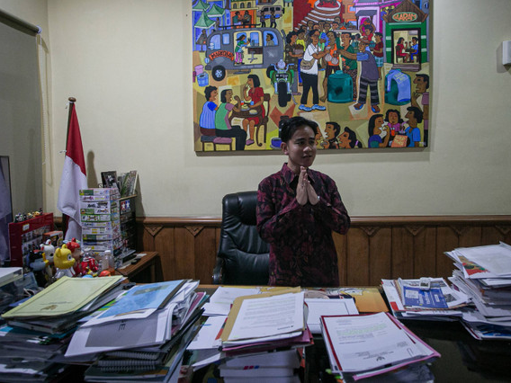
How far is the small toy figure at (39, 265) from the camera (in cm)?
146.9
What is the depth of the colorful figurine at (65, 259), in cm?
143.8
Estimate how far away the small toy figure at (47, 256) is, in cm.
147.9
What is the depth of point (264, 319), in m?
0.772
